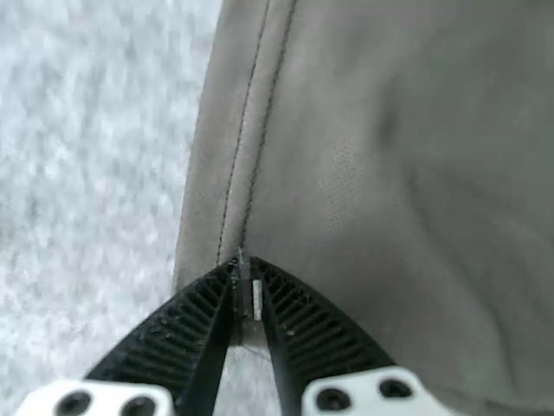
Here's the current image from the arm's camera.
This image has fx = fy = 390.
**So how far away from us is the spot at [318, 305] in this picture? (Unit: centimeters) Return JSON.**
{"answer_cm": 9.9}

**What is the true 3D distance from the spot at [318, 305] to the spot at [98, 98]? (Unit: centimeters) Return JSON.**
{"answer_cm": 8.5}

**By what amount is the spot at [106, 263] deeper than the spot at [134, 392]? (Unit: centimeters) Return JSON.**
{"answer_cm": 5.4}

